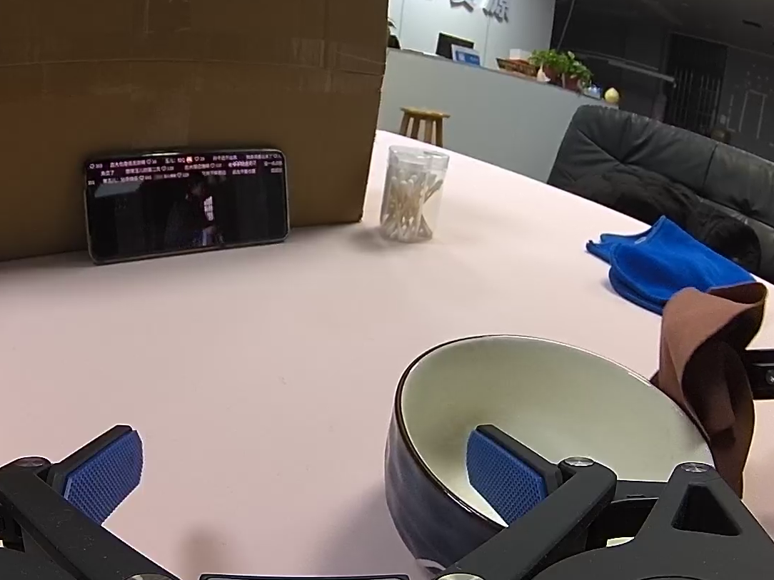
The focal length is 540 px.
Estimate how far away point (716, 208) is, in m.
1.300
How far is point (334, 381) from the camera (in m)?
0.262
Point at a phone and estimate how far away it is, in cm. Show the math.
Position in the image: (153, 203)
Opposite edges: (181, 150), (191, 251)
Span in pixels = √((191 - 181)² + (251 - 150)²) = 101 px
True span ≈ 7.7 cm
Depth = focal length · true span / span in pixels = 540 · 7.7 / 101 = 41.2 cm
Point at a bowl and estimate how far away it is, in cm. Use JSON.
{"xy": [565, 400], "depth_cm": 18.2}
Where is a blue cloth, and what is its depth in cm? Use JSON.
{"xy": [660, 262], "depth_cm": 42.6}
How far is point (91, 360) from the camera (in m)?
0.256
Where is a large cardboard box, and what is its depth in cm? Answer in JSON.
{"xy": [49, 23], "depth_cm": 29.6}
